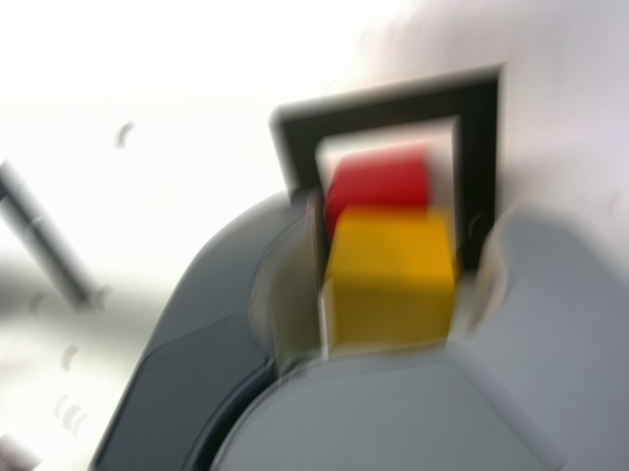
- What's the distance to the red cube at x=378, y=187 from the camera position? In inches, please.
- The range from the camera to the red cube at x=378, y=187 is 6.1 in.
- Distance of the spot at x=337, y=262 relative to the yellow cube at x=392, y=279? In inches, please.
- A string stretched from the yellow cube at x=392, y=279 to the spot at x=337, y=262 would measure 0.8 in.
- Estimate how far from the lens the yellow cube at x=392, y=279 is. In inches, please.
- From the viewpoint of this photo, the yellow cube at x=392, y=279 is 4.6 in away.
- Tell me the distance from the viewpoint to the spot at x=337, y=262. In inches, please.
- The range from the camera to the spot at x=337, y=262 is 5.0 in.
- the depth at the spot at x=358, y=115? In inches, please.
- Seen from the camera, the spot at x=358, y=115 lies at a depth of 6.7 in.
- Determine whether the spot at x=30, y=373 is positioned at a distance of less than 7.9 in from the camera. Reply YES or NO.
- NO
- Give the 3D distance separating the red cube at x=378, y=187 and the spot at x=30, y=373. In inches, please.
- Straight-line distance, the red cube at x=378, y=187 to the spot at x=30, y=373: 15.5 in.
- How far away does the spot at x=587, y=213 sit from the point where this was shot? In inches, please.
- Looking through the camera, the spot at x=587, y=213 is about 6.9 in away.
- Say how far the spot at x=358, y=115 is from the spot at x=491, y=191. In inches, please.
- Taking depth into account, the spot at x=358, y=115 and the spot at x=491, y=191 are 2.8 in apart.
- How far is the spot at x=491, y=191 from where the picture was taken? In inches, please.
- The spot at x=491, y=191 sits 7.0 in from the camera.
